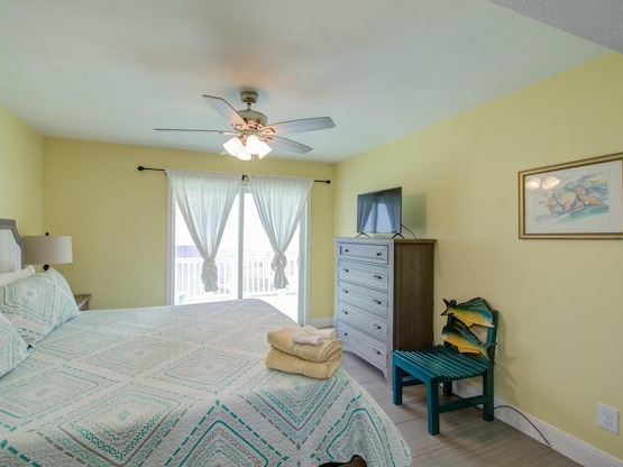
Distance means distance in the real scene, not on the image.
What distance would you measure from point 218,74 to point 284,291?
3.30 metres

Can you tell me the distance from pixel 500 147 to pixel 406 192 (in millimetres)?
1026

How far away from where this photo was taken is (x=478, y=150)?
2.58 m

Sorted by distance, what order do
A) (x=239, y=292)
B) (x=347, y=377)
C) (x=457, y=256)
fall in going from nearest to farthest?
(x=347, y=377) → (x=457, y=256) → (x=239, y=292)

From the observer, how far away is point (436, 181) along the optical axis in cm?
297

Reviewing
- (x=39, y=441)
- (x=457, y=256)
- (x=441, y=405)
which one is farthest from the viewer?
(x=457, y=256)

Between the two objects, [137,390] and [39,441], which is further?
[137,390]

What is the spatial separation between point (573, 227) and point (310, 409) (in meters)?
1.98

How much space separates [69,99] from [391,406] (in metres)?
3.65

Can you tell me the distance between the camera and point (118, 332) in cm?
201

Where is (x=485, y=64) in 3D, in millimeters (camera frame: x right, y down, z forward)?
(1084, -1059, 1939)

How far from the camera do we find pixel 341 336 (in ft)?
11.6

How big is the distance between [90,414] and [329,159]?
3.93 meters

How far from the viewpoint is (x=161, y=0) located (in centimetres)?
133

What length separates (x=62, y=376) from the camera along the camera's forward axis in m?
1.39

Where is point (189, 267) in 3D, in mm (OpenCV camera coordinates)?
(-1663, 463, 3955)

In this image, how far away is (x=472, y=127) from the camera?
2636 millimetres

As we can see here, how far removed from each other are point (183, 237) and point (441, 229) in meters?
3.10

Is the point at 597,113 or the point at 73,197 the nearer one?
the point at 597,113

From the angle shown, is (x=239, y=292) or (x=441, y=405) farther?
(x=239, y=292)

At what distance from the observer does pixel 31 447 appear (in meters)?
0.96

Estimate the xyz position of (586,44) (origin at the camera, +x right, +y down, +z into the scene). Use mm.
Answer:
(1520, -1050, 1747)

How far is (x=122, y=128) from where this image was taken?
9.81 ft
